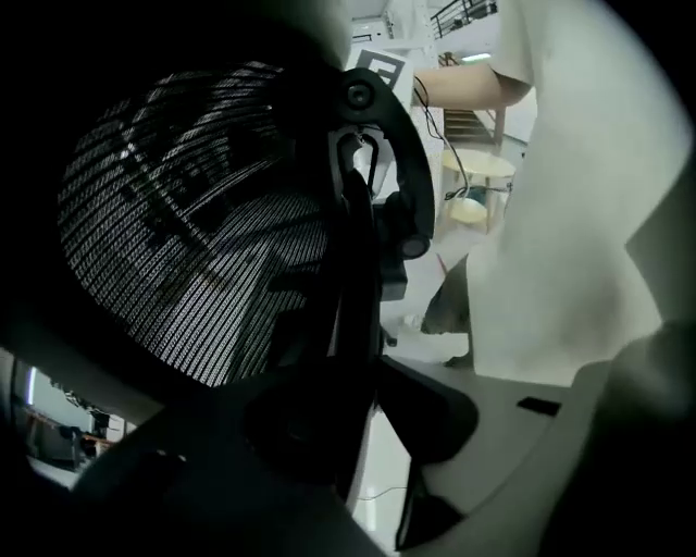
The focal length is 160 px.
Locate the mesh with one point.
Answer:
(184, 229)

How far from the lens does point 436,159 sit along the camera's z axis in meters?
0.985
